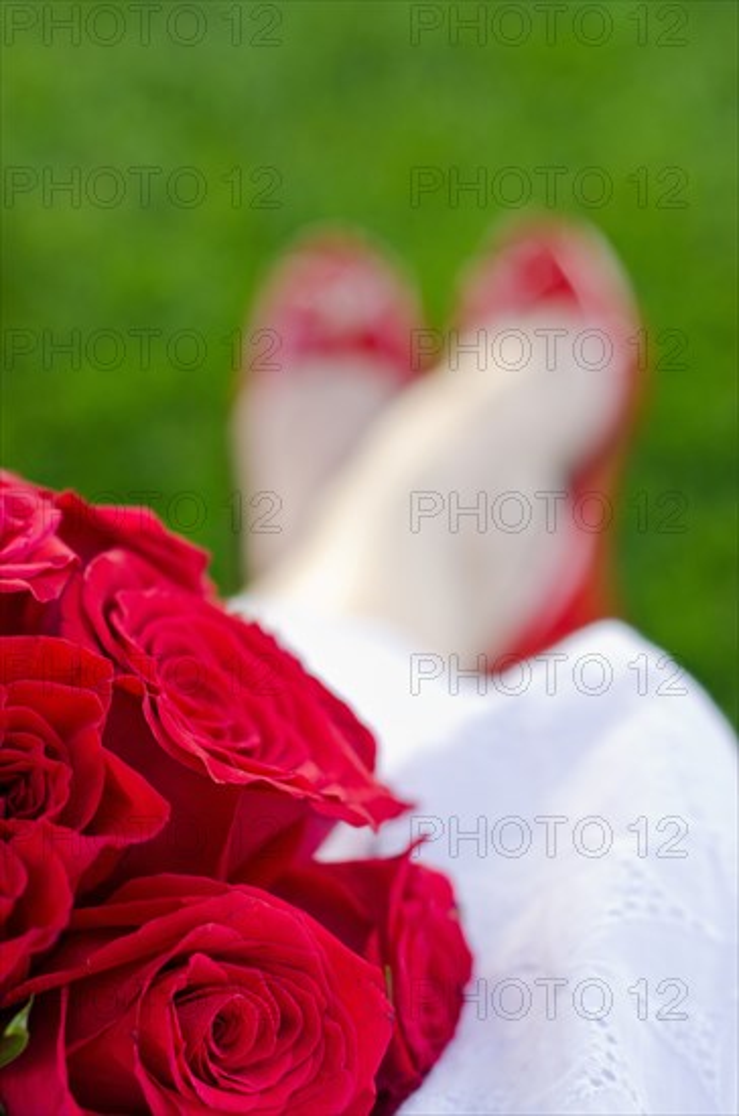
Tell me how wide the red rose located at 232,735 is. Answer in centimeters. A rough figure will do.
I'd put it at 6 centimeters.

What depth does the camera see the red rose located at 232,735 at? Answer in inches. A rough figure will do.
19 inches.

